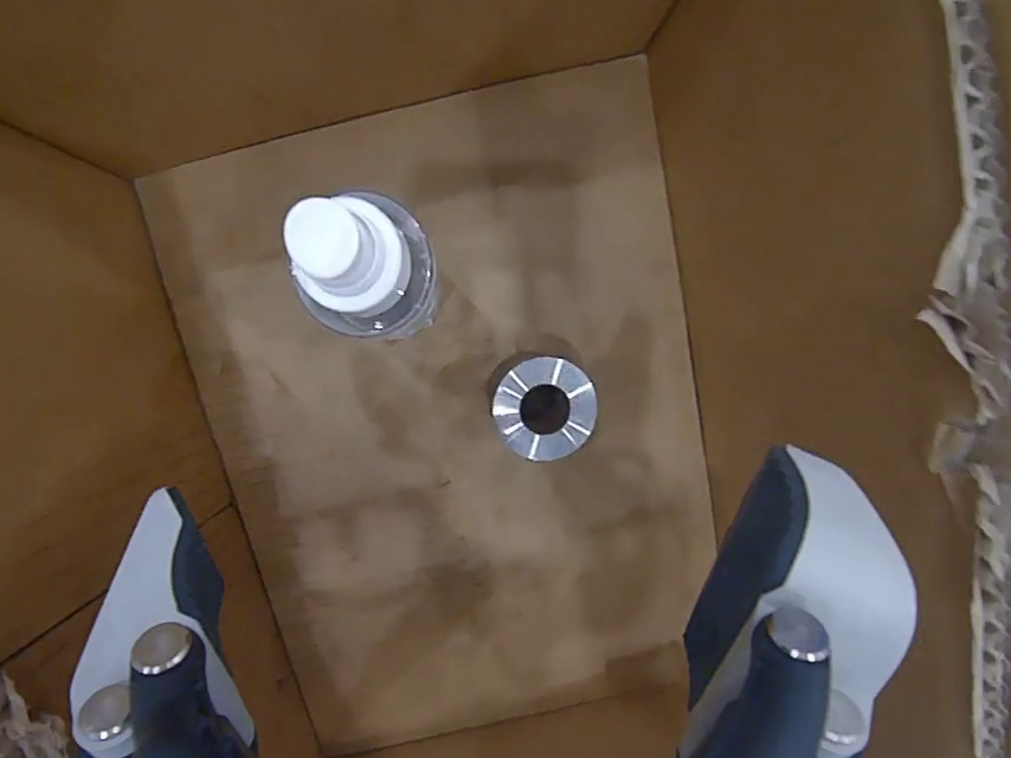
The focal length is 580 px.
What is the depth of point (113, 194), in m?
0.22
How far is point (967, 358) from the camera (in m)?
0.11
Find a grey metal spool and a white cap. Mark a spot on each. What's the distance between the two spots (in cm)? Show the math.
Grey metal spool: pixel (543, 406), depth ≈ 22.2 cm
White cap: pixel (349, 259), depth ≈ 11.5 cm
Difference across the image ≈ 5.5 cm
Depth difference = 22.2 - 11.5 = 10.7 cm
Distance = √(difference across the image² + depth difference²) = √(5.5² + 10.7²) = 12.0 cm
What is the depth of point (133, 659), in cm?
8.2
